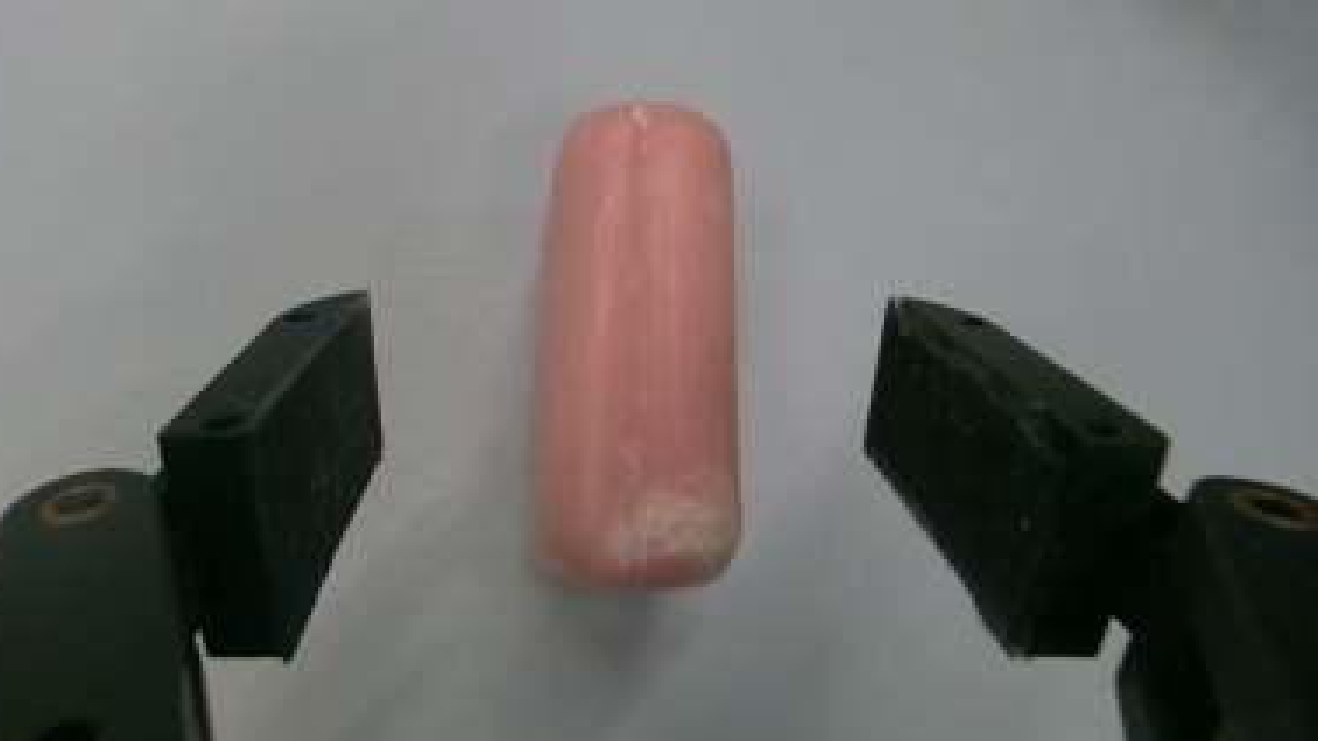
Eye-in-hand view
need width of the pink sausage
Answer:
2.9 cm
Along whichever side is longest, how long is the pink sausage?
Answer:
7.6 cm
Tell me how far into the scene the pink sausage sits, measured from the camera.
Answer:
10.7 cm
